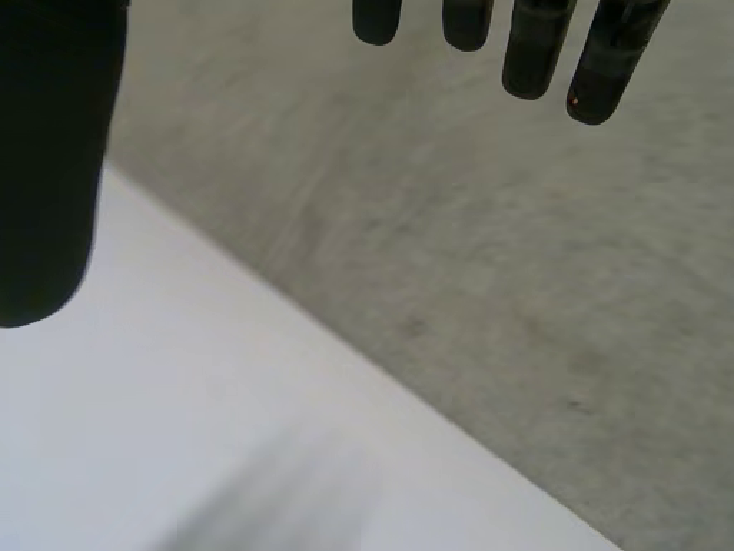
Operator: Does the point at (399, 531) or the point at (402, 375) sit farther from the camera?
Robot: The point at (402, 375)
Operator: Does the point at (256, 471) or the point at (189, 544) sit farther from the camera?
Robot: The point at (256, 471)
Operator: Does the point at (239, 474) or the point at (688, 508) sit farther from the camera?
Robot: The point at (688, 508)
Operator: Is distance camera to the point at (170, 394) smaller than 24cm?
Robot: No
Operator: What distance is there between the point at (402, 375) and the point at (189, 544) (cm)? No need to be exact.
Robot: 40cm
Operator: Can you measure the point at (688, 508) to the point at (399, 531) (cm)? No need to be exact.
Robot: 38cm
